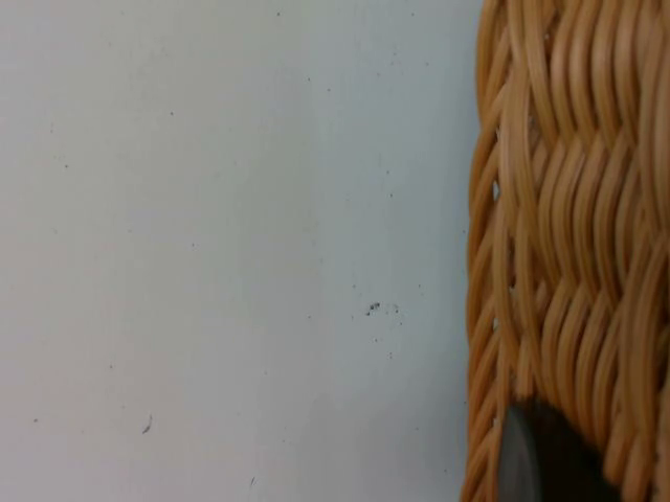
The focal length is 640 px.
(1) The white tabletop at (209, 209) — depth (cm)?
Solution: About 21.8 cm
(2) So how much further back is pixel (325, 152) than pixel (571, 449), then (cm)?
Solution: About 15.3 cm
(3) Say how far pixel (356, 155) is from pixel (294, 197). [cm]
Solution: About 3.4 cm
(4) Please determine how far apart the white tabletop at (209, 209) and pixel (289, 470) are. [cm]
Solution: About 10.5 cm
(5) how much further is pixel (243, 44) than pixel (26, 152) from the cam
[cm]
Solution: About 3.9 cm
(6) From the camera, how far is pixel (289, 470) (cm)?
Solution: About 24.8 cm
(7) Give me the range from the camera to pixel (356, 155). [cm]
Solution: About 25.5 cm
